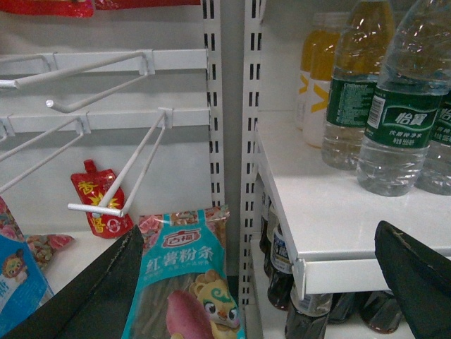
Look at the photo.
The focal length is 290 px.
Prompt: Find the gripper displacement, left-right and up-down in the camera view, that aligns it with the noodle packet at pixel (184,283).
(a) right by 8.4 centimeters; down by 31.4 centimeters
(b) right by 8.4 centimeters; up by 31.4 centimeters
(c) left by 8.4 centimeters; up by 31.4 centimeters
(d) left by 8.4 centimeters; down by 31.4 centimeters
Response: d

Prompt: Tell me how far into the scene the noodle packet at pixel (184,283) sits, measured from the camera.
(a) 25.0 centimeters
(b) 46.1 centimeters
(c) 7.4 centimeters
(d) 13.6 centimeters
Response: b

